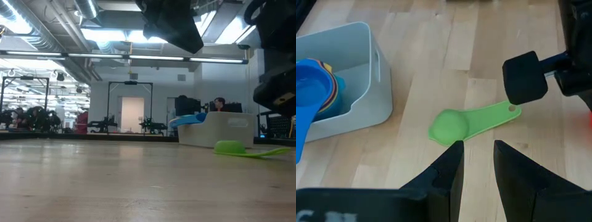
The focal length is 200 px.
Operator: which one closer to gripper, the green cup at (x=467, y=123) or the basket at (x=377, y=86)?
Robot: The nearer one: the green cup.
